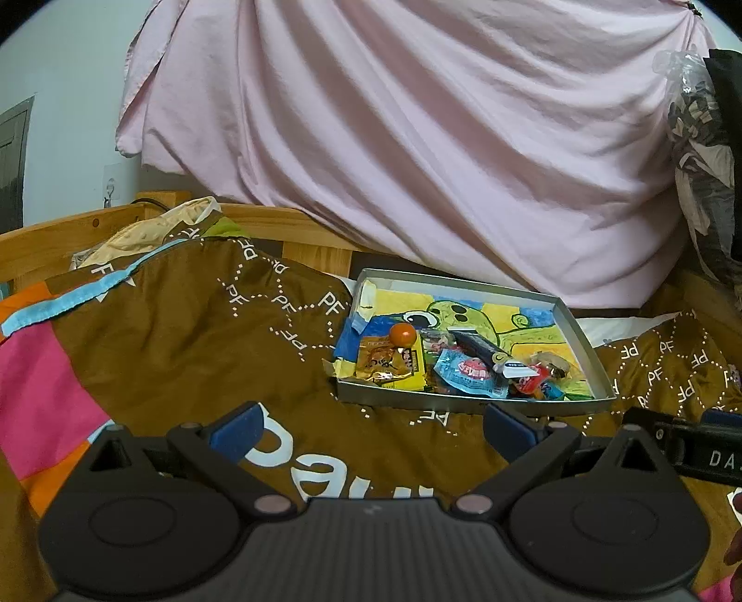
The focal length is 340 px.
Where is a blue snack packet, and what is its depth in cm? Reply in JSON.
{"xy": [464, 373], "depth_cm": 38.5}
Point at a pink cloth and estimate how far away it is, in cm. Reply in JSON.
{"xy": [488, 141], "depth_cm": 49.2}
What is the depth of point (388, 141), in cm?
47.3
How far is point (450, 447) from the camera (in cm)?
32.6
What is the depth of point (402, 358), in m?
0.399
